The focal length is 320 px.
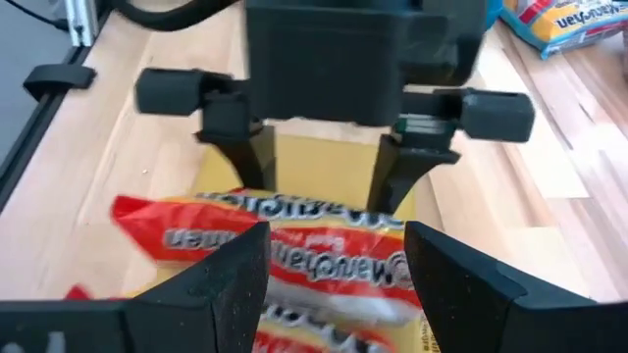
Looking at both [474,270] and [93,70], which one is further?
[93,70]

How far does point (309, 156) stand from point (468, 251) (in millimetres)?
201

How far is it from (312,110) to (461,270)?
5.4 cm

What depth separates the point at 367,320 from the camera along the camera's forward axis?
116 mm

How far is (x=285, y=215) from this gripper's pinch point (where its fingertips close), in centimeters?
2.5

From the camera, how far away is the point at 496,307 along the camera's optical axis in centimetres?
6.2

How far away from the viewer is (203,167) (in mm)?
262

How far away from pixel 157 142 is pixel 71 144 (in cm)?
7.3

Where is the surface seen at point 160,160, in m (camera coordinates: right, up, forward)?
(-0.127, 0.015, 0.265)

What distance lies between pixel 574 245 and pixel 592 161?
9.8 centimetres

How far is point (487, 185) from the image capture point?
26.4 cm

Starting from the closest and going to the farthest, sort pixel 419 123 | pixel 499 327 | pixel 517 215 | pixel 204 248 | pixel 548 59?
pixel 499 327
pixel 204 248
pixel 419 123
pixel 517 215
pixel 548 59

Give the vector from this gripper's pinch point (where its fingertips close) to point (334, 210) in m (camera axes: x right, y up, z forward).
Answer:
(-0.002, 0.006, 0.017)

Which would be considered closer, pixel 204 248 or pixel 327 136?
pixel 204 248

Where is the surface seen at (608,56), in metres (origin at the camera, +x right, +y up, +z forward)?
(0.351, 0.145, 0.373)

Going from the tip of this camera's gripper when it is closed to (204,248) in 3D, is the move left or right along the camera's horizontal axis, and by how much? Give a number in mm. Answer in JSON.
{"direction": "left", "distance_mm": 51}

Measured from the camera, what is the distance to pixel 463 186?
0.860 ft

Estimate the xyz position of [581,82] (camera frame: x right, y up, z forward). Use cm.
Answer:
(29.5, 10.5, 34.5)

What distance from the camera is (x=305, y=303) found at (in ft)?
0.380

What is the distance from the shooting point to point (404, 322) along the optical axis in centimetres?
11.9

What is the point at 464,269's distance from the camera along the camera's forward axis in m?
0.072

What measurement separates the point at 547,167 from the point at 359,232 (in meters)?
0.247

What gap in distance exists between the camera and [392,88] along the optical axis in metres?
0.082

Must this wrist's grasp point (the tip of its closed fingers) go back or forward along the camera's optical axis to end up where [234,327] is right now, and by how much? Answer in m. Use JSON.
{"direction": "back", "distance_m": 0.040}

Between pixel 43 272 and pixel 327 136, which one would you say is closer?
pixel 43 272

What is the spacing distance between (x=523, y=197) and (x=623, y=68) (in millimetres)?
252

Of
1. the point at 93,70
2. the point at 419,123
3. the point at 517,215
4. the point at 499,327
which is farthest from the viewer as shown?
the point at 93,70
